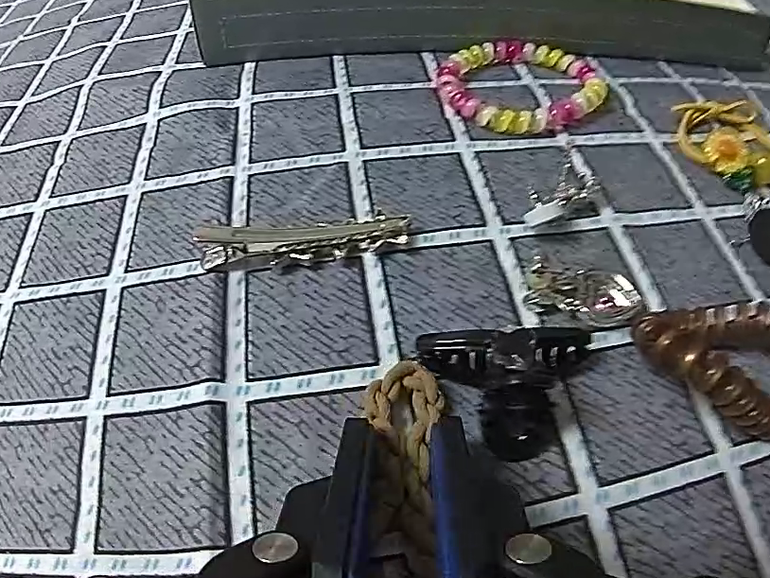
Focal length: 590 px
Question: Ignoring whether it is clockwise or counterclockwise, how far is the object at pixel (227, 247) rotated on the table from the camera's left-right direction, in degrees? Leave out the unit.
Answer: 0

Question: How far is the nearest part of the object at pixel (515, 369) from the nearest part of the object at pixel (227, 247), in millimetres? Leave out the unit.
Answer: 40

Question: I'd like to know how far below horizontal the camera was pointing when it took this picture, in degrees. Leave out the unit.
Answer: 51

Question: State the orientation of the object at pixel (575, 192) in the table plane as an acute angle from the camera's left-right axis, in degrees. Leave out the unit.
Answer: 52

